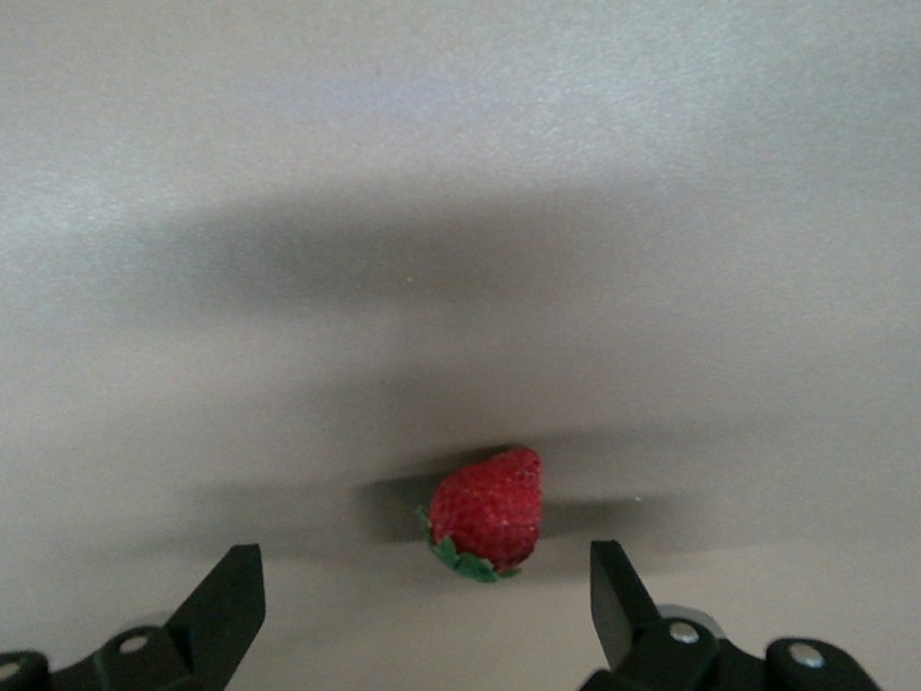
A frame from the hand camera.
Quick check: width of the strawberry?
About 3.1cm
